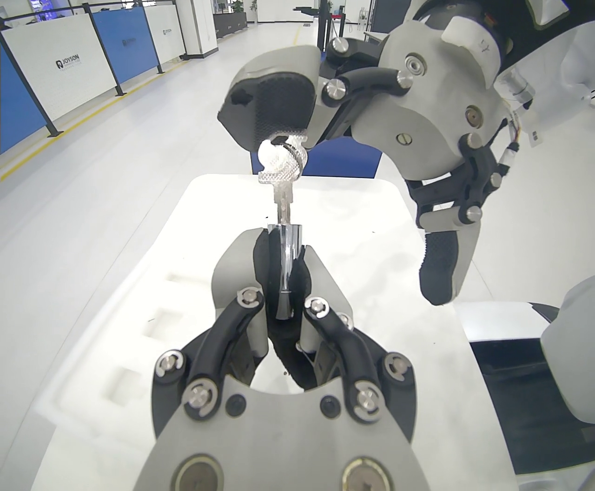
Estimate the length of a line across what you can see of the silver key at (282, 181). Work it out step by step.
True size ≈ 3.8 cm
Edge pixels: (282, 144), (283, 223)
Size in the image = √((283 - 282)² + (223 - 144)²) = 79 px
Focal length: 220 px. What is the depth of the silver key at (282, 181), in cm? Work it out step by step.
Distance = focal length × true size / size in the image = 220 × 3.8 / 79 = 10.6 cm
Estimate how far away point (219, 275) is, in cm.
9.4
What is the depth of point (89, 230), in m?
1.37
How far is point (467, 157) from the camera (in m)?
0.10
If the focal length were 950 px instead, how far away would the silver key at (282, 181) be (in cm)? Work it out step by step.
Distance = focal length × true size / size in the image = 950 × 3.8 / 79 = 45.7 cm
